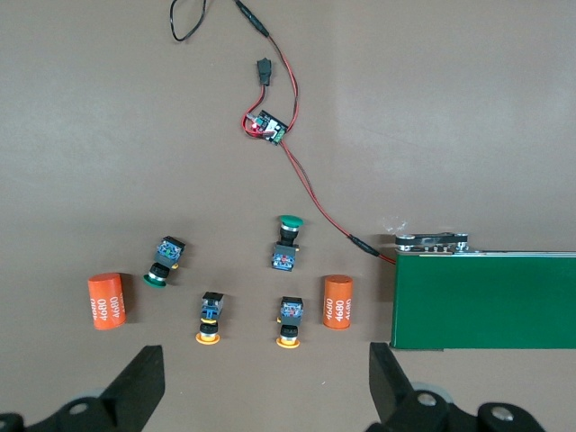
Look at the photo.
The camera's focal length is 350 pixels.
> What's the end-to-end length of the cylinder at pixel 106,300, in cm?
8.9 cm
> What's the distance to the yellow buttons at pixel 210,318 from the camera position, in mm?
559 mm
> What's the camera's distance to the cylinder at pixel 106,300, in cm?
54.7 cm
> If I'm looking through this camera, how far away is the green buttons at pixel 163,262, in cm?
55.2 cm
